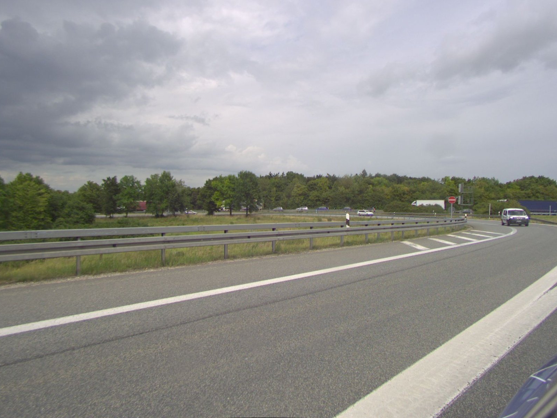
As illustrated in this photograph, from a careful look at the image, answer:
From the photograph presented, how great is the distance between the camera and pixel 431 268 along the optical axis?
875 centimetres

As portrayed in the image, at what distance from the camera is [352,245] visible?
14.4 m

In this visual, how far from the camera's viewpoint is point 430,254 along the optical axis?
11409 mm

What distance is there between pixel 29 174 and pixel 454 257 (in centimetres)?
5755

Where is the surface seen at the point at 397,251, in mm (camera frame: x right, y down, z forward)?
(4072, 1397, 12038)

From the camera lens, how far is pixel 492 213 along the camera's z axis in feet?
198

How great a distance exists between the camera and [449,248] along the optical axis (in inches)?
515

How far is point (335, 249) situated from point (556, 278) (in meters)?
6.10

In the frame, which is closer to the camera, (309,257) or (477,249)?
(309,257)

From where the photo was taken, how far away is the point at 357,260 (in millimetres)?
9832

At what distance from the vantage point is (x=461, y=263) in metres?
9.54

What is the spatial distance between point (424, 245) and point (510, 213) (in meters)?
28.8

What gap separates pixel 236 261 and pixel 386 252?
17.3ft

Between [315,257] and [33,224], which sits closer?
[315,257]

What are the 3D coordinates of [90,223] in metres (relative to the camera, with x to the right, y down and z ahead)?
(-32.10, 2.31, 58.00)

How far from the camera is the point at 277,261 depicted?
9429 mm

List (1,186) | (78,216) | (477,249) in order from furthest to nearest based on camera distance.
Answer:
1. (78,216)
2. (1,186)
3. (477,249)

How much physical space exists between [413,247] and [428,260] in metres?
3.60

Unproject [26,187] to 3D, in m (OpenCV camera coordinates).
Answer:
(-33.60, -2.74, 44.91)

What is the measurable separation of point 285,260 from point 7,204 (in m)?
53.7

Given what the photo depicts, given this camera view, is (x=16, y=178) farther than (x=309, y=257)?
Yes

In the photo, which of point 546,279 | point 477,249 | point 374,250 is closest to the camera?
point 546,279

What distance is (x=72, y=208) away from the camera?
5617 centimetres
